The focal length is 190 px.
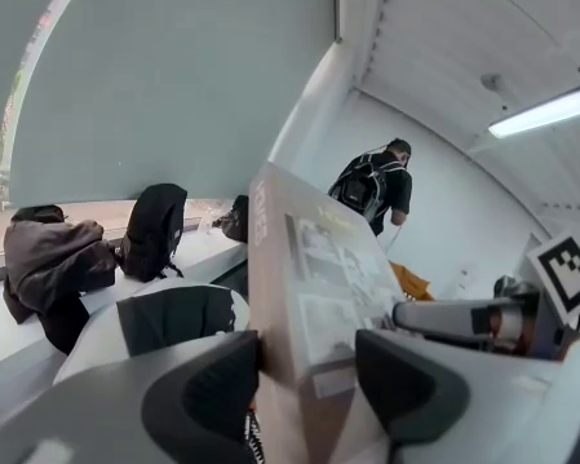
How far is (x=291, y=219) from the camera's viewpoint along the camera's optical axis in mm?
122

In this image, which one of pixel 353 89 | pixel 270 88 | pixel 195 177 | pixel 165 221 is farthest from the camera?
pixel 353 89

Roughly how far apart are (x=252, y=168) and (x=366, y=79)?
7.797 ft

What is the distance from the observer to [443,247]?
98.89 inches

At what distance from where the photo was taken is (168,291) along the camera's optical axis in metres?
0.639

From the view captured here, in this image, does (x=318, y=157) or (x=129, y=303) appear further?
(x=318, y=157)

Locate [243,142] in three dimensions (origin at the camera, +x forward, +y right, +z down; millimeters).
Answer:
(1302, -334, -630)

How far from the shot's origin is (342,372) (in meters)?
0.088

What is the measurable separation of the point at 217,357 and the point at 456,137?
3.657m

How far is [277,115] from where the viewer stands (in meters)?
1.514

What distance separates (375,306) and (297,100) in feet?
6.716

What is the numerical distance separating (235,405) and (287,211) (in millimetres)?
105

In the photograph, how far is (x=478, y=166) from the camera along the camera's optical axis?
7.392 ft

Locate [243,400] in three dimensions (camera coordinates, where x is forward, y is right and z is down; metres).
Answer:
(0.067, -0.021, 0.071)

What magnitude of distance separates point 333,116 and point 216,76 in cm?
211.4

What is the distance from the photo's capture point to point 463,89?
145.3cm

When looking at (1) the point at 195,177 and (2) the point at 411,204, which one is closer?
(1) the point at 195,177

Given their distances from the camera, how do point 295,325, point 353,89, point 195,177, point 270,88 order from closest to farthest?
point 295,325, point 195,177, point 270,88, point 353,89

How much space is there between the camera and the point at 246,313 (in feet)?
2.890

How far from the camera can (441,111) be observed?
2.080 m

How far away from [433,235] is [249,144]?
2831 millimetres

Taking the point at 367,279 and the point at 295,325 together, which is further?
the point at 367,279

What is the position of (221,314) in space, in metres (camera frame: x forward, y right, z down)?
(0.778, -0.296, 0.352)
